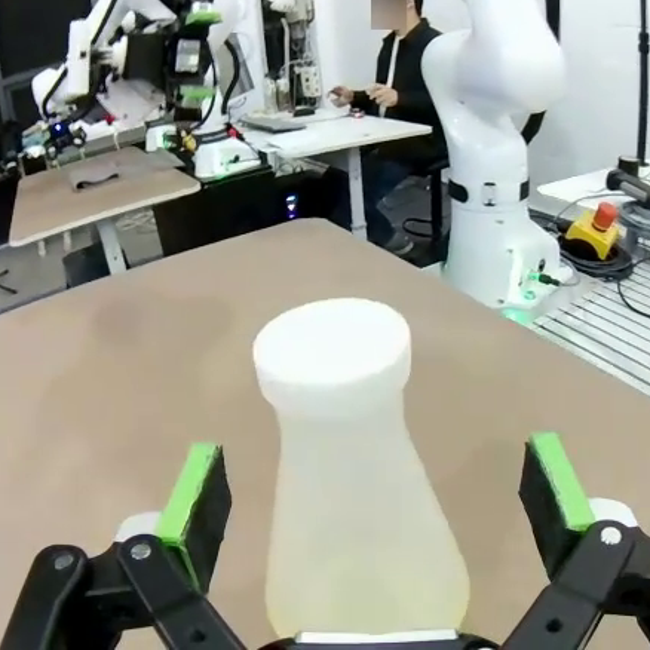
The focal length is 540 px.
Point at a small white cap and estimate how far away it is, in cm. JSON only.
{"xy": [334, 356], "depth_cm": 15.9}
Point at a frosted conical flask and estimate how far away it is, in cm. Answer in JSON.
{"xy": [367, 560], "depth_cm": 17.4}
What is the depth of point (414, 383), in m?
0.421
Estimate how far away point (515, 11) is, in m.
0.562
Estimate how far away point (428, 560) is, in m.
0.190
